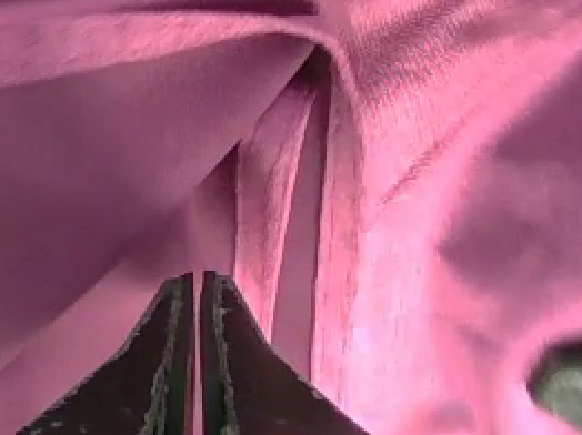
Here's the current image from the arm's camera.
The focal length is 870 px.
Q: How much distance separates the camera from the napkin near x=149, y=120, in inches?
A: Looks like 5.8 in.
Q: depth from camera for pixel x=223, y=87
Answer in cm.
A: Close to 15.0 cm.
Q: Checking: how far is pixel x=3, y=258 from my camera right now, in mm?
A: Depth: 151 mm.
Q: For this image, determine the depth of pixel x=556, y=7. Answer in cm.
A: I'd estimate 17.7 cm.
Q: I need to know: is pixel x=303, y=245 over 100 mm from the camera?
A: Yes
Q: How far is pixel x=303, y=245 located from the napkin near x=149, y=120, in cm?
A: Close to 4.7 cm.
